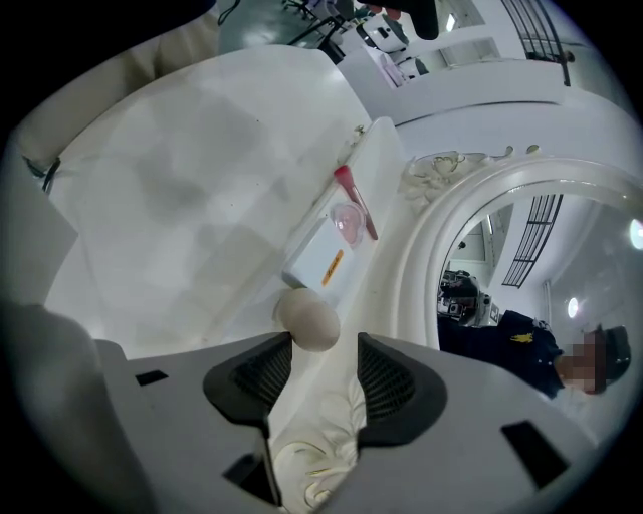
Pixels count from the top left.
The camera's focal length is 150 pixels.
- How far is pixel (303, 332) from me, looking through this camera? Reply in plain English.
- Close to 9.9 cm.
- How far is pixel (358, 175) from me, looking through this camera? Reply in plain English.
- Close to 19.1 cm.
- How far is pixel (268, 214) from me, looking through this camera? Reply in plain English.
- Close to 20.6 cm.
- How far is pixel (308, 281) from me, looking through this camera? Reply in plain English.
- Close to 13.3 cm.
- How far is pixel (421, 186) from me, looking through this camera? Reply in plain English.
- Close to 25.4 cm.
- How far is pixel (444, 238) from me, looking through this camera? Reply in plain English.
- Close to 16.1 cm.
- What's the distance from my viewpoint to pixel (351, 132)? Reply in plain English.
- It's 32.5 cm away.
